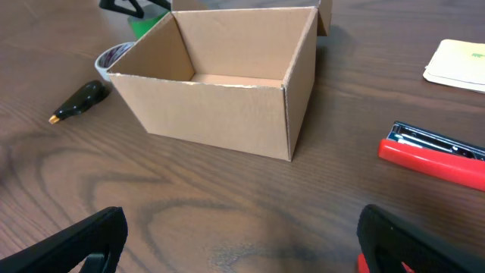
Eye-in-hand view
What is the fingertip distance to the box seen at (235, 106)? 13.2 cm.
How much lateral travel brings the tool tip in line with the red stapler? 15.8 cm to the right.
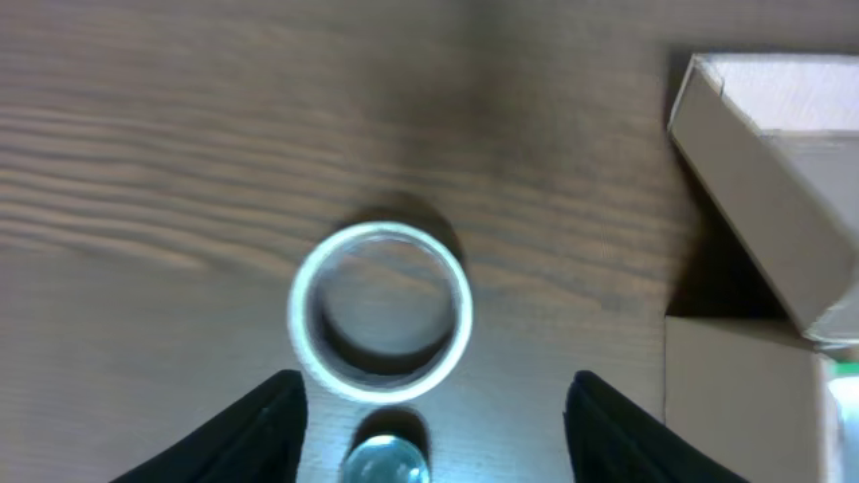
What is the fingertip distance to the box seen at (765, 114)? 24.5 cm.
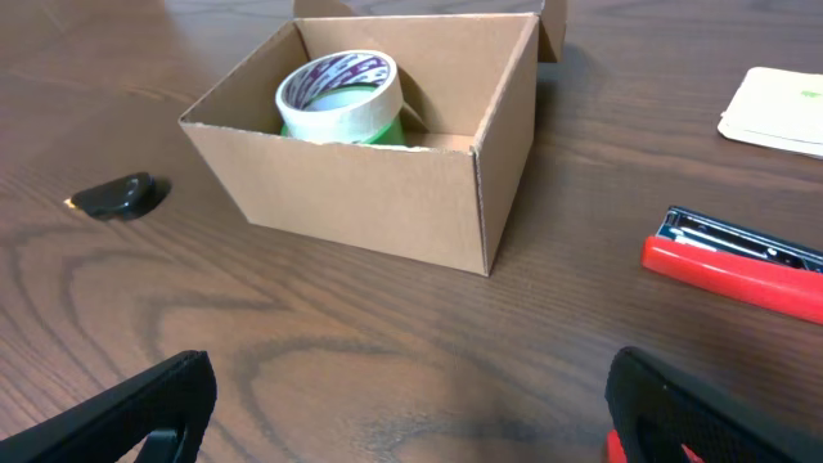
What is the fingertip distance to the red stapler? 20.5 cm.
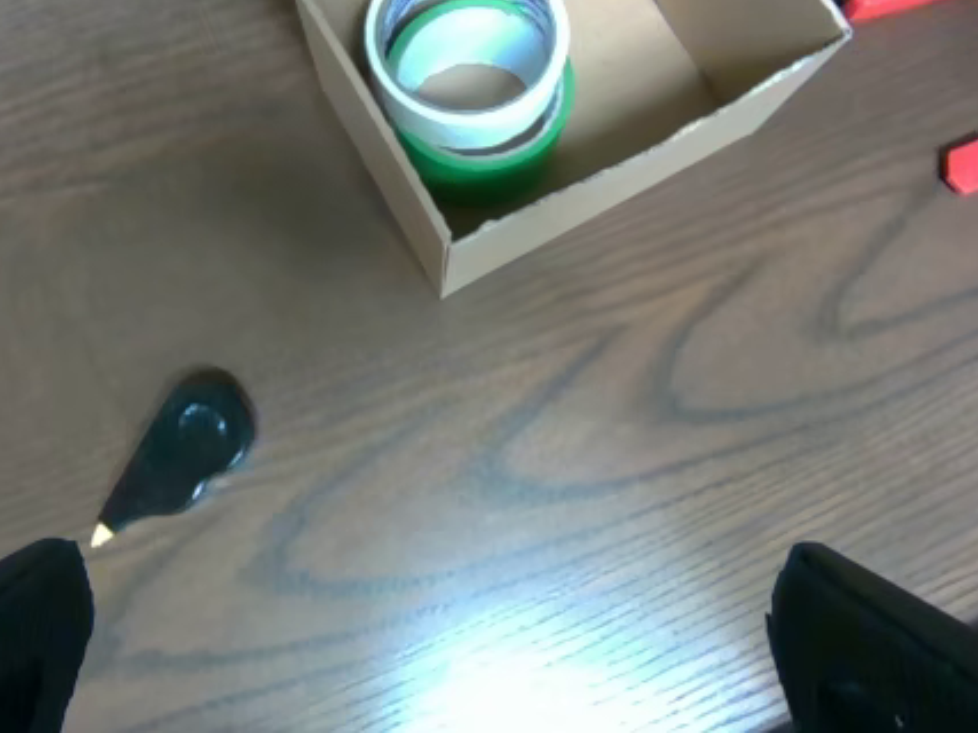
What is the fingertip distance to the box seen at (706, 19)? 36.8 cm.
